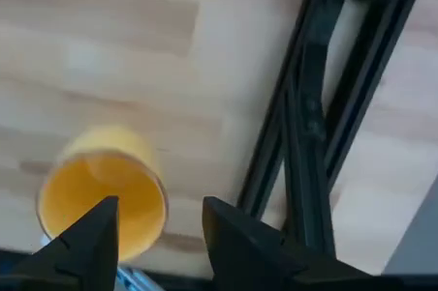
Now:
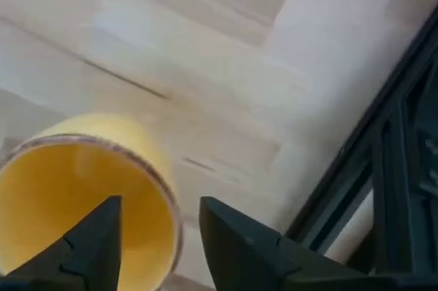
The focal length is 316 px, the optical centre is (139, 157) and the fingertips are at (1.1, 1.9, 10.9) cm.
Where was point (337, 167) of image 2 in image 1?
[264, 131]
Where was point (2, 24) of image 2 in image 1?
out of view
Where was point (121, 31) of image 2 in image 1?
[88, 66]
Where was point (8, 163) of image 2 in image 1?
[48, 180]
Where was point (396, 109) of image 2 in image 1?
[289, 80]
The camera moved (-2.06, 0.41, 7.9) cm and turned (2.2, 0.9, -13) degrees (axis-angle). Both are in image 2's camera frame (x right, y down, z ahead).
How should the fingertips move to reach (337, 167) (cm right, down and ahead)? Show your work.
In image 1: (264, 131)
Lens distortion: small
Corrected for the turn = (264, 131) rotated by (-2.2, -0.9, 13) degrees = (260, 171)
Parallax in x = 260 - 337 = -77 px
Pixels from centre = 260 - 139 = 121 px
Depth = (focal length * move right - pixels from centre * move ahead) / parallax = (316 * (-2.06) - 121 * 7.9) / (-77) = (-650.96 - 955.9) / (-77) = -1606.86 / (-77) = 20.9 cm
Right of the camera ≈ 13.3 cm
Down from the camera ≈ 0.7 cm
Offset = (right, down, depth) - fingertips = (13.3, 0.7, 20.9) - (1.1, 1.9, 10.9) = (12.2, -1.2, 10.0) cm
If I closed now, would that point be between the fingertips? no
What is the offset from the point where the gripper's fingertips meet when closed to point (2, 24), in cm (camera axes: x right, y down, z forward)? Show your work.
In image 1: out of view, so can't triangulate
Estimated depth ≈ 20.5 cm
Right of the camera = (x - centre x) * depth / focal length = (2 - 139) * 20.5 / 316 = -8.9 cm
Down from the camera = (y - centre y) * depth / focal length = (24 - 157) * 20.5 / 316 = -8.6 cm
Offset = (right, down, depth) - fingertips = (-8.9, -8.6, 20.5) - (1.1, 1.9, 10.9) = (-10.0, -10.5, 9.6) cm
If I closed now, would that point be between the fingertips? no
